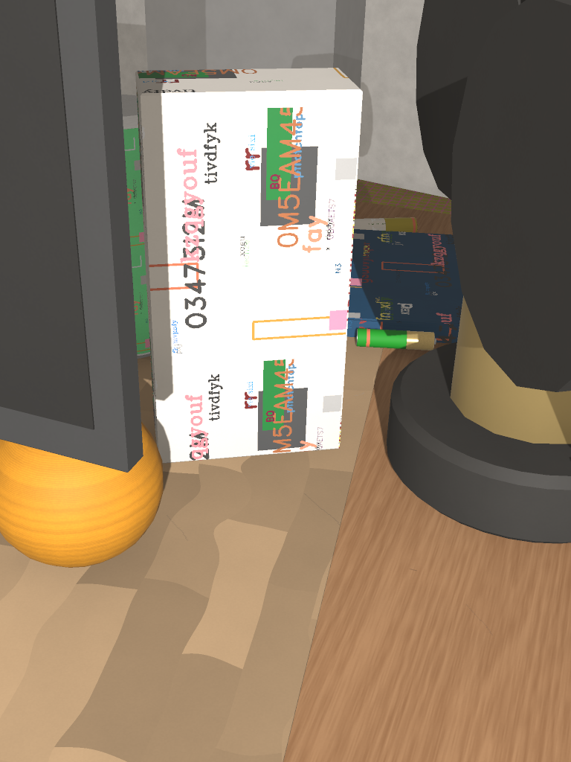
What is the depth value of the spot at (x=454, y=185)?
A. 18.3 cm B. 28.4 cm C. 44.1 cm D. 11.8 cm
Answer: B
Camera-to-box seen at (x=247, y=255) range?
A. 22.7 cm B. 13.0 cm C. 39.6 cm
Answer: C
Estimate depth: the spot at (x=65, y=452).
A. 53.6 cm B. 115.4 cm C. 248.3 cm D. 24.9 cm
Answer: D
